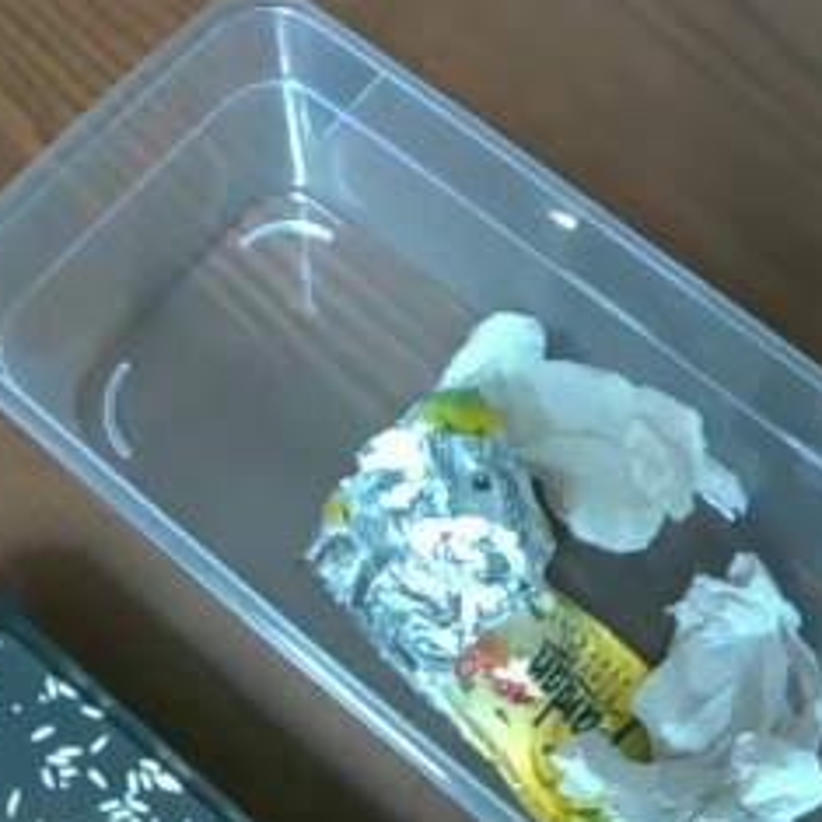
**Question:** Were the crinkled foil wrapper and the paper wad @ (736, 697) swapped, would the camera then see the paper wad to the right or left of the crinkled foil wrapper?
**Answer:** Left.

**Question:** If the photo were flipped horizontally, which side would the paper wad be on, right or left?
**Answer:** Left.

